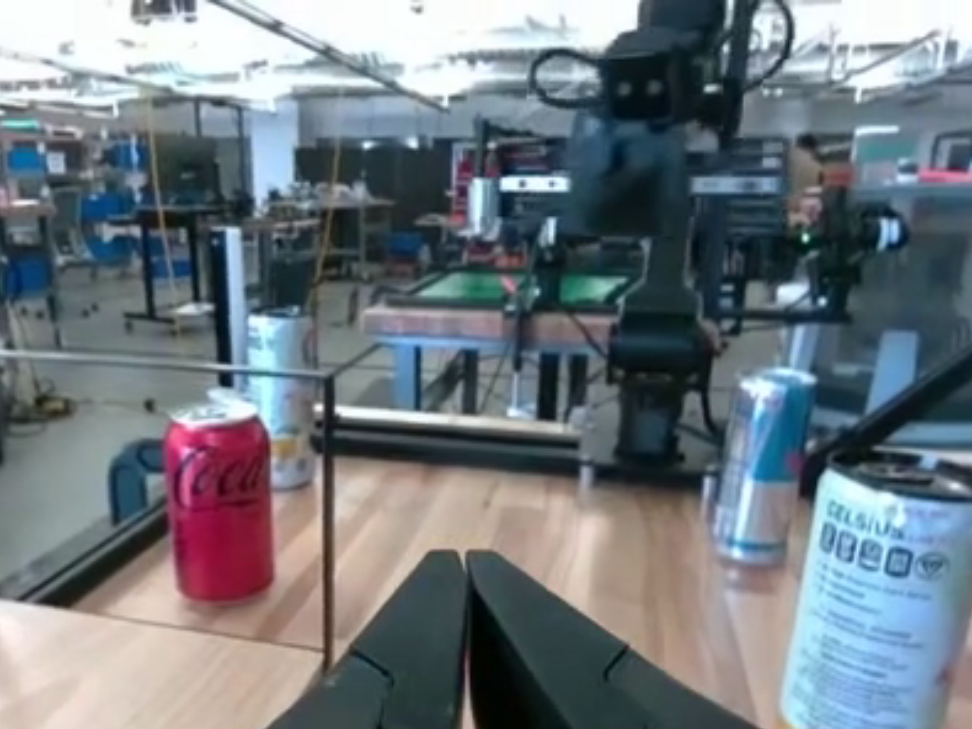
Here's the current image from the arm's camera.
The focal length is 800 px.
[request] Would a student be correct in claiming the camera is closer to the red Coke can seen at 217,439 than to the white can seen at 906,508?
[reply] No
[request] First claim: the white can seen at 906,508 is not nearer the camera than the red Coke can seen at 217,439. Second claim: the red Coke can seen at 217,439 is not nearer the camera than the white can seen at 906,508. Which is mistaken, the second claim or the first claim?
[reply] The first claim
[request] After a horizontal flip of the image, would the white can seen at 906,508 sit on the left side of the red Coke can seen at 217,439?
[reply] Yes
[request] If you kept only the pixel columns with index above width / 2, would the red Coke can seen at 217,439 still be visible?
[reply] No
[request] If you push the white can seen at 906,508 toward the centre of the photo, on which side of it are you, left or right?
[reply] Right
